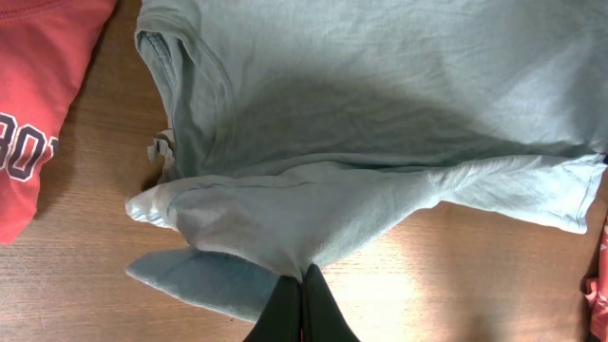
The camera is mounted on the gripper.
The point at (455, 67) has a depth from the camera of 370 millimetres.
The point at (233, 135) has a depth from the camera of 301 millimetres.
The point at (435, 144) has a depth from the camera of 386 millimetres.
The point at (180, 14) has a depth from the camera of 267 millimetres.
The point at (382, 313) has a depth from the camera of 422 millimetres.
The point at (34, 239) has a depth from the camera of 268 millimetres.
